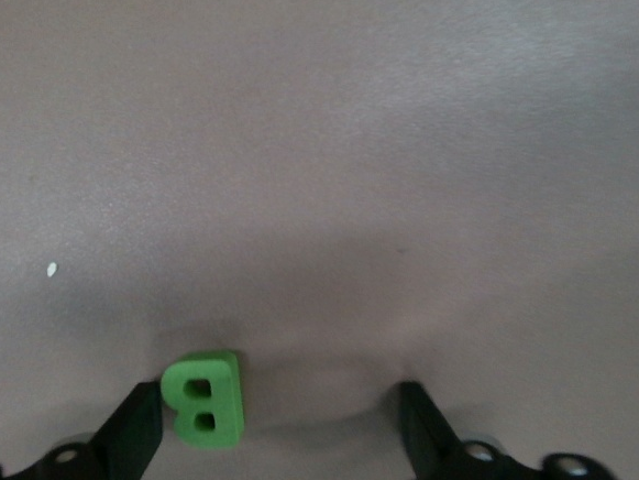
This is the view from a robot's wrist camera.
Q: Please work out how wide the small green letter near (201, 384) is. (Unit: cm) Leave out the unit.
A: 2.5
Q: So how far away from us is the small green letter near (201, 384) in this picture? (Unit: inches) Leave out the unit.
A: 5.8
